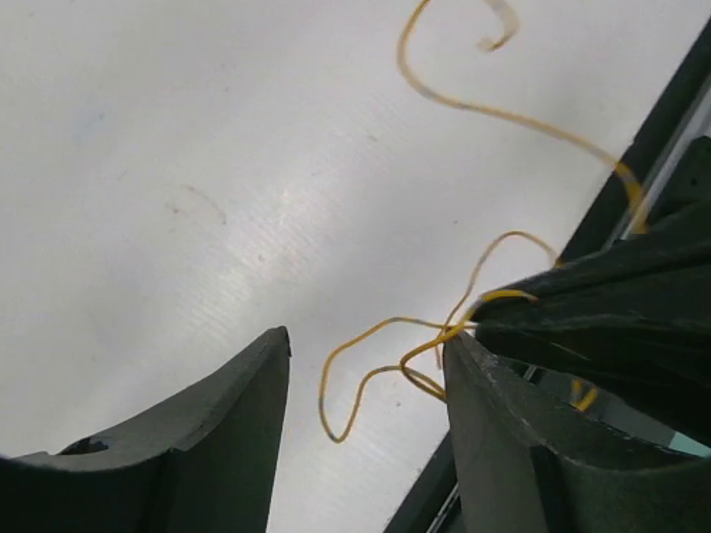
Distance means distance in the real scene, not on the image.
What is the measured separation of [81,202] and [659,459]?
33.7 cm

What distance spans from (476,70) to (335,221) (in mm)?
168

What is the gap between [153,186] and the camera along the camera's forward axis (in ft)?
1.129

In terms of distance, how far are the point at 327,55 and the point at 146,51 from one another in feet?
0.386

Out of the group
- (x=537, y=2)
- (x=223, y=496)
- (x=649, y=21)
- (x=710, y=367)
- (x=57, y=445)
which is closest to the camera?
(x=223, y=496)

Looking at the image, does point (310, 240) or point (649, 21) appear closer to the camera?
point (310, 240)

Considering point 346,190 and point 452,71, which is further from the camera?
point 452,71

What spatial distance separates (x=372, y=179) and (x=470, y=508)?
30.0 centimetres

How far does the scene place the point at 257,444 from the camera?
108 mm

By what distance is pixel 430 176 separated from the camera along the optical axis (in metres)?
0.403

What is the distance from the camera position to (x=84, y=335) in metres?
0.322

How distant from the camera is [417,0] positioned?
1.370 feet

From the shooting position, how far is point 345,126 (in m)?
0.388

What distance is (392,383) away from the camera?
14.80 inches

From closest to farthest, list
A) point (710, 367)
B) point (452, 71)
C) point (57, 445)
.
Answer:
point (710, 367) < point (57, 445) < point (452, 71)

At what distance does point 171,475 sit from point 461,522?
1.182 feet

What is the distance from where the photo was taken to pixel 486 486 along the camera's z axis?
9.5cm

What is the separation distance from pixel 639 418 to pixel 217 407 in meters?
0.423

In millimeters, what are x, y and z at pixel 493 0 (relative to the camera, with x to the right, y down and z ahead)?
(109, -211, 439)

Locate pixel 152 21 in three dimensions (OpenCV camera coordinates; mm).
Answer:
(-128, -154, 356)

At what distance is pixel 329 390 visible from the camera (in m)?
0.363

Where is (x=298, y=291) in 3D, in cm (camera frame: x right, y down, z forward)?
(-3.7, 1.6, 36.4)

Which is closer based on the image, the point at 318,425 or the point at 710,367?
the point at 710,367
